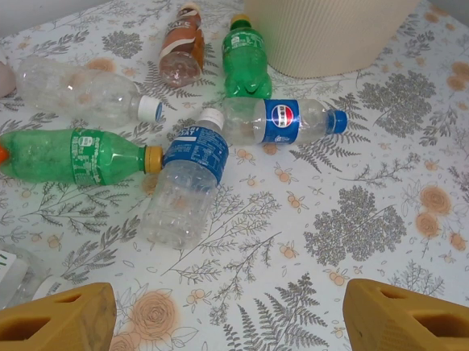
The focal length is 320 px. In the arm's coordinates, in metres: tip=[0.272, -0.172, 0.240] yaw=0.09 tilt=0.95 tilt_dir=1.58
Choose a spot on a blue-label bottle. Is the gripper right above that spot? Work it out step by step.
Blue-label bottle: pixel (190, 175)
Spot straight below the gripper: (204, 335)
Offset right in the picture ≈ -0.019 m
Offset up in the picture ≈ 0.139 m
Picture right, in the arm's axes = (cos(yaw), sin(yaw)) = (cos(0.09), sin(0.09)) = (0.996, 0.090)
Picture up, in the arm's axes = (-sin(yaw), cos(yaw)) = (-0.090, 0.996)
Move = offset right × picture right + offset up × picture up = -0.019 × (0.996, 0.090) + 0.139 × (-0.090, 0.996) = (-0.031, 0.137) m
Goal = tip + move = (0.272, -0.172) + (-0.031, 0.137) = (0.241, -0.035) m
Distance to move = √((-0.031)² + 0.137²) = 0.140 m
Lined up (within 0.02 m)? 0.140 ≥ 0.02, so no
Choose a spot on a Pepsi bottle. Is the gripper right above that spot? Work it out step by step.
Pepsi bottle: pixel (279, 121)
Spot straight below the gripper: (204, 335)
Offset right in the picture ≈ 0.080 m
Offset up in the picture ≈ 0.222 m
Picture right, in the arm's axes = (cos(yaw), sin(yaw)) = (cos(0.09), sin(0.09)) = (0.996, 0.090)
Picture up, in the arm's axes = (-sin(yaw), cos(yaw)) = (-0.090, 0.996)
Move = offset right × picture right + offset up × picture up = 0.080 × (0.996, 0.090) + 0.222 × (-0.090, 0.996) = (0.060, 0.228) m
Goal = tip + move = (0.272, -0.172) + (0.060, 0.228) = (0.332, 0.056) m
Distance to move = √(0.060² + 0.228²) = 0.236 m
Lined up (within 0.02 m)? 0.236 ≥ 0.02, so no
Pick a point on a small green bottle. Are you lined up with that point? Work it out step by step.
Small green bottle: pixel (244, 58)
Spot straight below the gripper: (204, 335)
Offset right in the picture ≈ 0.043 m
Offset up in the picture ≈ 0.317 m
Picture right, in the arm's axes = (cos(yaw), sin(yaw)) = (cos(0.09), sin(0.09)) = (0.996, 0.090)
Picture up, in the arm's axes = (-sin(yaw), cos(yaw)) = (-0.090, 0.996)
Move = offset right × picture right + offset up × picture up = 0.043 × (0.996, 0.090) + 0.317 × (-0.090, 0.996) = (0.014, 0.320) m
Goal = tip + move = (0.272, -0.172) + (0.014, 0.320) = (0.286, 0.148) m
Distance to move = √(0.014² + 0.320²) = 0.320 m
Lined up (within 0.02 m)? 0.320 ≥ 0.02, so no
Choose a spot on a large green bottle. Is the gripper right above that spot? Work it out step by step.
Large green bottle: pixel (73, 154)
Spot straight below the gripper: (204, 335)
Offset right in the picture ≈ -0.135 m
Offset up in the picture ≈ 0.160 m
Picture right, in the arm's axes = (cos(yaw), sin(yaw)) = (cos(0.09), sin(0.09)) = (0.996, 0.090)
Picture up, in the arm's axes = (-sin(yaw), cos(yaw)) = (-0.090, 0.996)
Move = offset right × picture right + offset up × picture up = -0.135 × (0.996, 0.090) + 0.160 × (-0.090, 0.996) = (-0.149, 0.147) m
Goal = tip + move = (0.272, -0.172) + (-0.149, 0.147) = (0.123, -0.025) m
Distance to move = √((-0.149)² + 0.147²) = 0.209 m
Lined up (within 0.02 m)? 0.209 ≥ 0.02, so no
